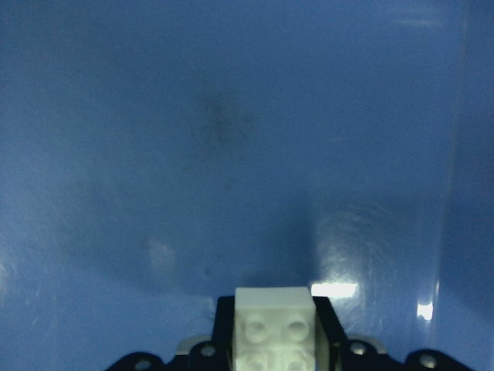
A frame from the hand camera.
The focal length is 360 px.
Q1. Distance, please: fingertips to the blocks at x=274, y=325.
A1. 1.4 cm

